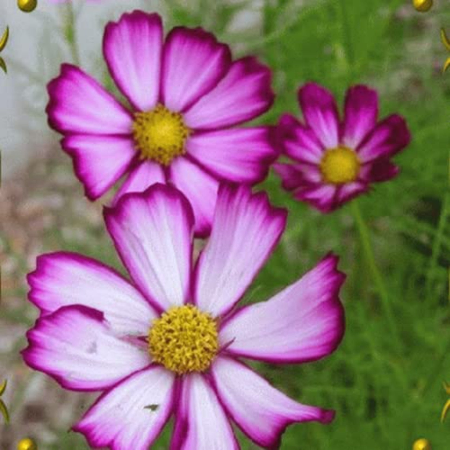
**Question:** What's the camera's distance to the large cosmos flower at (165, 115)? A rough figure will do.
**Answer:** 41 centimetres

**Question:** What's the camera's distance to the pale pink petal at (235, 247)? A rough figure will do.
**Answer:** 34 centimetres

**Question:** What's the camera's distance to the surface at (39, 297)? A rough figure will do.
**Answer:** 33 centimetres

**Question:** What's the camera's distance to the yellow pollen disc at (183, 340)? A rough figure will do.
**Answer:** 34 centimetres

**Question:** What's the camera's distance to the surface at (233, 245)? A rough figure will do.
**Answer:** 34 centimetres

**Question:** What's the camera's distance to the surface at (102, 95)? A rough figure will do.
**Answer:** 39 centimetres

